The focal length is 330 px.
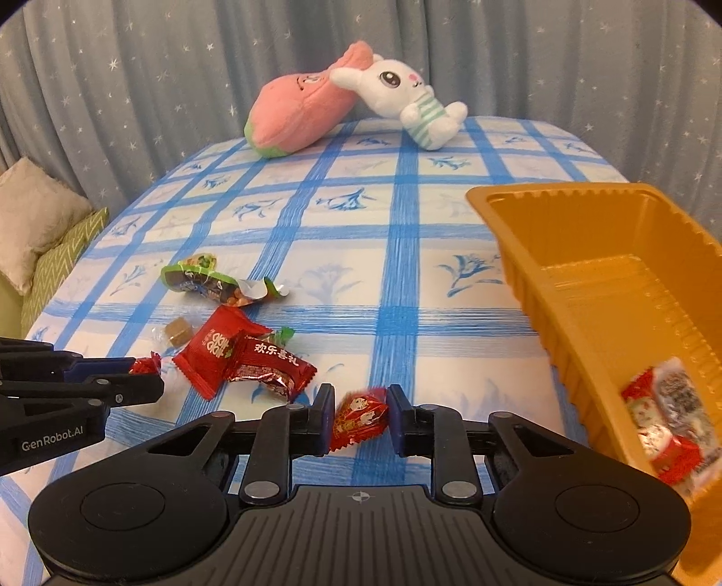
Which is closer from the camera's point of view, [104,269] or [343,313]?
[343,313]

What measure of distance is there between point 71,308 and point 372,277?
0.369 metres

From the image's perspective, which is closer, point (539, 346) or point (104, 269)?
point (539, 346)

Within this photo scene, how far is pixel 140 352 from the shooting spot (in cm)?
24.1

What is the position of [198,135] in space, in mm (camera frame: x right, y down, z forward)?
(-416, -455, 713)

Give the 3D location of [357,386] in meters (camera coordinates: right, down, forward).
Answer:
(-0.001, 0.044, 0.200)

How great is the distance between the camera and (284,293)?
10.17 inches

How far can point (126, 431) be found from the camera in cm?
18.8

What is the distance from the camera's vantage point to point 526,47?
1.597ft

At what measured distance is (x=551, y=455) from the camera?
0.068m

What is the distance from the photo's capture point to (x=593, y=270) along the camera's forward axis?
0.781 ft

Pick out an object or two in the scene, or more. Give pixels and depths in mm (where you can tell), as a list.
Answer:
- red candy packet [359, 413]: 132 mm
- orange tray [510, 226]

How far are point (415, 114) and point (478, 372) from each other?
0.358 meters

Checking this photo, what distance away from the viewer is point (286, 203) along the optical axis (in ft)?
1.194

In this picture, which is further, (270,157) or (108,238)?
(270,157)

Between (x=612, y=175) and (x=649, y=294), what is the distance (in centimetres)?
26.2

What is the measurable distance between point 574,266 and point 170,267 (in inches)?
13.46

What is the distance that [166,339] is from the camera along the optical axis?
24.8 cm
